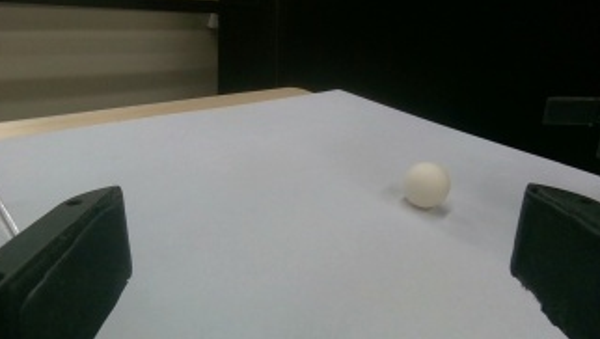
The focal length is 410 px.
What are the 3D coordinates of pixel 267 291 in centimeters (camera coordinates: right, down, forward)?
(-2.0, 7.3, 24.0)

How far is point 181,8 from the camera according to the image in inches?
62.71

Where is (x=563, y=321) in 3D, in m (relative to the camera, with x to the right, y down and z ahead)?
(0.046, 0.027, 0.073)

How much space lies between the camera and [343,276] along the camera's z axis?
26.3 cm

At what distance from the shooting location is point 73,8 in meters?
1.400

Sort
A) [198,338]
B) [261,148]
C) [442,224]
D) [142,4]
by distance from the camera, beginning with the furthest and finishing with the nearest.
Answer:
[142,4], [261,148], [442,224], [198,338]

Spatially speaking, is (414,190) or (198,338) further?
(414,190)

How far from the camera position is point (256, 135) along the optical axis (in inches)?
18.29

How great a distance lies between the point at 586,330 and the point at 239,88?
1.497m

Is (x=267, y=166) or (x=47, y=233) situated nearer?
(x=47, y=233)

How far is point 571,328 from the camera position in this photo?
2.80 inches

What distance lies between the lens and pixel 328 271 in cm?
26.5

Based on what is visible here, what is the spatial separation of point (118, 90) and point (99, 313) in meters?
1.734

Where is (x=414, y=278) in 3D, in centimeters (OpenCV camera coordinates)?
(7.6, 7.3, 27.3)

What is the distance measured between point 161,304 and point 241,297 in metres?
0.045

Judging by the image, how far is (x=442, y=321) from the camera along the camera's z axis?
24.0 cm

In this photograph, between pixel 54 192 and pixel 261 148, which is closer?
pixel 54 192

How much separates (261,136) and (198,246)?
0.218 m

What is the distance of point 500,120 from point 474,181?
0.513 m

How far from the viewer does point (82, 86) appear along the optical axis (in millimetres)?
1513

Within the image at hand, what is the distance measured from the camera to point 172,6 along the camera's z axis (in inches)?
61.96

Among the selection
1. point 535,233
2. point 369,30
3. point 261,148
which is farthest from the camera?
point 369,30

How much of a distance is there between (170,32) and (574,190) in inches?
63.85
